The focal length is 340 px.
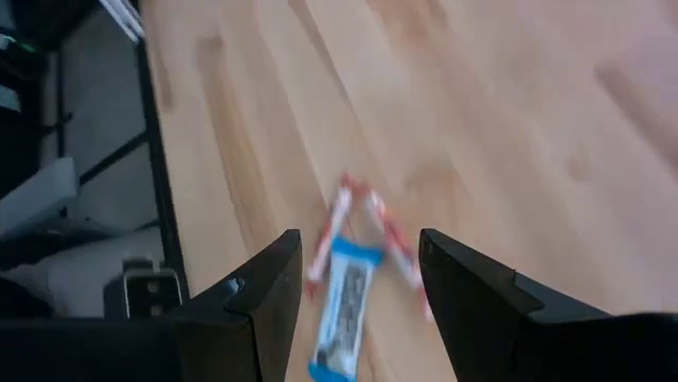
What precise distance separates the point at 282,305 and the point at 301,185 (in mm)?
181

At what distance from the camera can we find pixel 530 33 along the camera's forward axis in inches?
8.19

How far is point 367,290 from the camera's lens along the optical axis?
0.209 m

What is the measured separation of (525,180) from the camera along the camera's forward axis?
0.192 metres

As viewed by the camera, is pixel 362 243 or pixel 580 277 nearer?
pixel 580 277

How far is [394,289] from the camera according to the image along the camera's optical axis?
210 millimetres

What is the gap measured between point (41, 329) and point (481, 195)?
0.661 feet

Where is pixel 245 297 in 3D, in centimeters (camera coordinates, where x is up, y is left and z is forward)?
(-2.0, 1.7, 6.4)

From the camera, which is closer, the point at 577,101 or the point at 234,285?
the point at 234,285

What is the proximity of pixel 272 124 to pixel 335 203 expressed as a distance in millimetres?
94

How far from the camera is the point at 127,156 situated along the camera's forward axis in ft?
5.530

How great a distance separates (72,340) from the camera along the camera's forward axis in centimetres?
3.5

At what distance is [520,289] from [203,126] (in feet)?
1.002

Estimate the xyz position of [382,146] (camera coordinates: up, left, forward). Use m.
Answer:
(0.028, -0.031, 0.234)

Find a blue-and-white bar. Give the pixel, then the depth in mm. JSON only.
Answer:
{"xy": [343, 302], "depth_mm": 209}

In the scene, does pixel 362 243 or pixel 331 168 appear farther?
pixel 331 168

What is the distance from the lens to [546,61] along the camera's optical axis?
0.201 m

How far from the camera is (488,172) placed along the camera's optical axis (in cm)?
20.1
